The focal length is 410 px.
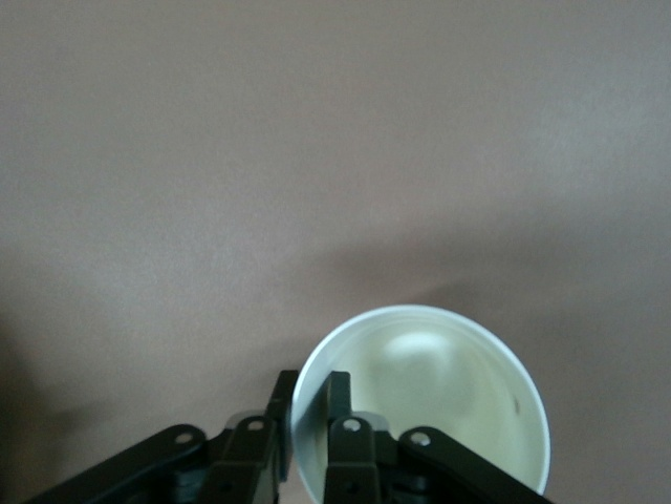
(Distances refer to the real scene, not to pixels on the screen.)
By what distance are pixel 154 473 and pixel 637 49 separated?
0.278 meters

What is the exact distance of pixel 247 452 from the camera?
0.105m

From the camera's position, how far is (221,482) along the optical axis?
0.088m

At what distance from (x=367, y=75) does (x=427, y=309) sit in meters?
0.132

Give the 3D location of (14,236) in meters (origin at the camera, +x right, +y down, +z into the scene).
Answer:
(-0.174, -0.011, 0.216)

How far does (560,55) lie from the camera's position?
209 millimetres

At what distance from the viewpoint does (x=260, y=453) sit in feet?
0.348

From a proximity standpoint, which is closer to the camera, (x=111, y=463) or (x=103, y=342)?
(x=111, y=463)

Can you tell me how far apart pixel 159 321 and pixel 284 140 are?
116mm

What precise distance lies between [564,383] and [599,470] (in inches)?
1.87

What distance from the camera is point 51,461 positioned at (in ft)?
0.701

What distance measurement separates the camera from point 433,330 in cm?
18.1

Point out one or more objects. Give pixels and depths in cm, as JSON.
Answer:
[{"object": "cup", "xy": [440, 390], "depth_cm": 18.9}]

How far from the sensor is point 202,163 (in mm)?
214

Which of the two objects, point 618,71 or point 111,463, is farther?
point 618,71

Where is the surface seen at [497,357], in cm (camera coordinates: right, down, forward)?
(6.1, 3.9, 15.5)

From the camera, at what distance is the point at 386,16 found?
0.212 meters
